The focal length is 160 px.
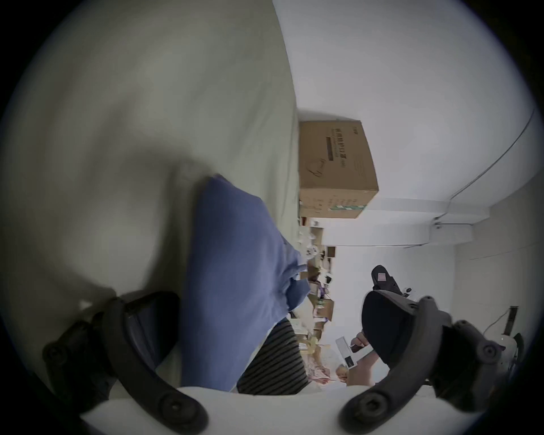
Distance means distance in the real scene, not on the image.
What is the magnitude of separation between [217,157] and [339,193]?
2.956 feet

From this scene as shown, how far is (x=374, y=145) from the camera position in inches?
46.27

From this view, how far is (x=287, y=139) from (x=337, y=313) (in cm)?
332.0

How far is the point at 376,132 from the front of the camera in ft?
3.392

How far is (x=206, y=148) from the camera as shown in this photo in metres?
0.100

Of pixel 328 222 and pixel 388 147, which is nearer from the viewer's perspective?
pixel 388 147

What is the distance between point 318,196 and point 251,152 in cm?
84.7

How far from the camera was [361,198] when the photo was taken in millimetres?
914

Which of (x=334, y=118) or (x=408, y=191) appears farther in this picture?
(x=408, y=191)

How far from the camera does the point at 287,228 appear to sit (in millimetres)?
489

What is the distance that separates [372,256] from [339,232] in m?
0.905

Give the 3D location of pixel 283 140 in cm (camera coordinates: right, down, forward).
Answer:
(3.1, -20.9, 40.0)

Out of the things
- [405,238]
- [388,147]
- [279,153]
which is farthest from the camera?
[405,238]

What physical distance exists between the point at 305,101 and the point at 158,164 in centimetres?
118.1

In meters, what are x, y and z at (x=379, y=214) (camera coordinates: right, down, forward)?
(1.820, -0.064, 2.352)

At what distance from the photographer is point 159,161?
0.064 meters

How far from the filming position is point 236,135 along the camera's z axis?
0.141 meters

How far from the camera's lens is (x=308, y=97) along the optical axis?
870mm

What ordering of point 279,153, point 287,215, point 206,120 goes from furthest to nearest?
point 287,215 → point 279,153 → point 206,120

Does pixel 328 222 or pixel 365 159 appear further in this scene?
pixel 328 222

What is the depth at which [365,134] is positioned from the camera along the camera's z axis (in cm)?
108.9

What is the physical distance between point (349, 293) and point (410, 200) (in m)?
2.073

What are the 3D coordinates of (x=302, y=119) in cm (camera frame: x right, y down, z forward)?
(22.7, -75.4, 106.7)
